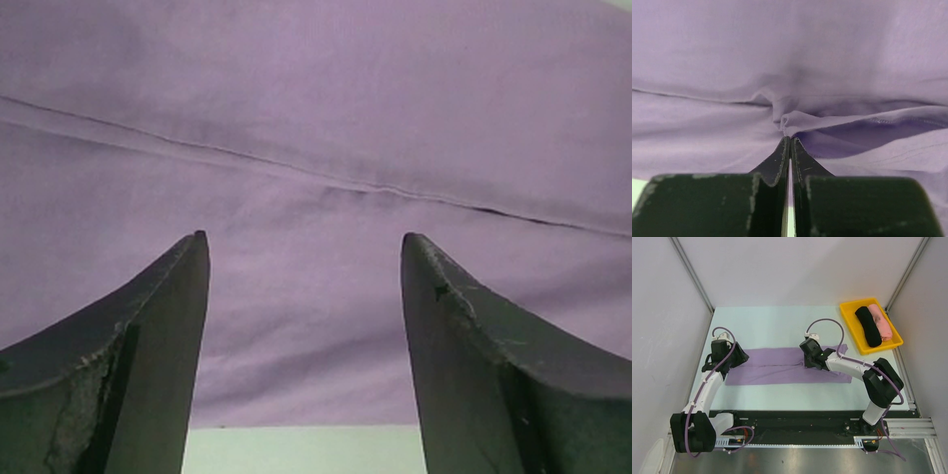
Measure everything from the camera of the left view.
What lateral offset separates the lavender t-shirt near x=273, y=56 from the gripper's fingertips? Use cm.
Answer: 1.0 centimeters left
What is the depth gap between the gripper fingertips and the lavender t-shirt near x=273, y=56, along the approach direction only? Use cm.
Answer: 12.0 centimeters
